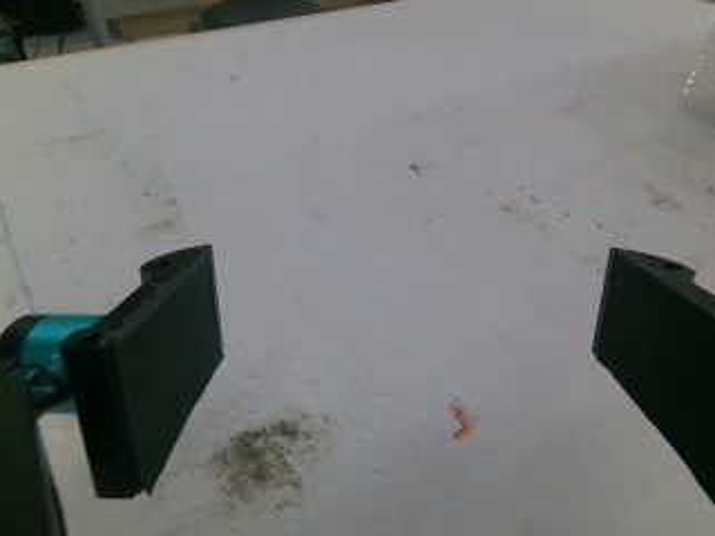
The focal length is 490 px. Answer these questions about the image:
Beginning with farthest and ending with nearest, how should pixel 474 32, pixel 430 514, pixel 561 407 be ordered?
1. pixel 474 32
2. pixel 561 407
3. pixel 430 514

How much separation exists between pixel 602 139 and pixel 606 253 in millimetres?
107

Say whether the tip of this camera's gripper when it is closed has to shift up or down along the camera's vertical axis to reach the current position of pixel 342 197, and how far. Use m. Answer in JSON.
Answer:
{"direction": "up", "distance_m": 0.039}

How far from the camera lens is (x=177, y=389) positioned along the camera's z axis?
0.263 feet

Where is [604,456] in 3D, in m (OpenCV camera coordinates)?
(0.067, 0.051, 0.130)

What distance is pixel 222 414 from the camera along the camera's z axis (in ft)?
0.448

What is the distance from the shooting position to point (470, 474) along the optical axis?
0.411ft

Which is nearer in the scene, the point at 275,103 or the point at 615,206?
the point at 615,206

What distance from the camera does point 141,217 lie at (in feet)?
0.667

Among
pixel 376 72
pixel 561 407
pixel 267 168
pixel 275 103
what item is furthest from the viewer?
pixel 376 72

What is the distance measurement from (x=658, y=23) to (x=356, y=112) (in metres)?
0.373

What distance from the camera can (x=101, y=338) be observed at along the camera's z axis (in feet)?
0.215

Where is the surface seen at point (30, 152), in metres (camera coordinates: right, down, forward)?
(-0.162, -0.057, 0.240)

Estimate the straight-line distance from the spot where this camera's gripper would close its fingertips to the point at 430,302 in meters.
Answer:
0.060

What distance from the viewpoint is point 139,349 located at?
0.070 meters

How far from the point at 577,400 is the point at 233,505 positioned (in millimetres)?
101

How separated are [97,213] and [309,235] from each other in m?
0.091

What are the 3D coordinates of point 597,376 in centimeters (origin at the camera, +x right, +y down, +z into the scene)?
(7.5, 3.4, 15.0)

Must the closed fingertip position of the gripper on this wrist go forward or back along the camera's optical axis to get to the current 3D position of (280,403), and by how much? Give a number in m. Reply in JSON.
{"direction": "forward", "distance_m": 0.026}

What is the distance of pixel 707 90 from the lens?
0.933ft

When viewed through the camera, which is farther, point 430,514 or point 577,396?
point 577,396

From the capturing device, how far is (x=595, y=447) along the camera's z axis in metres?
0.132

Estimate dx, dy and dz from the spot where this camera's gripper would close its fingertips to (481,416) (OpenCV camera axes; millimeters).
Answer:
(24, 35, 25)

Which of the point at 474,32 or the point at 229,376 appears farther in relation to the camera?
the point at 474,32

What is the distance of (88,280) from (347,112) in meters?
0.172

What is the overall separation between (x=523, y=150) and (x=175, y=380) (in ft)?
0.752

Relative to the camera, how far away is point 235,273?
18.0cm
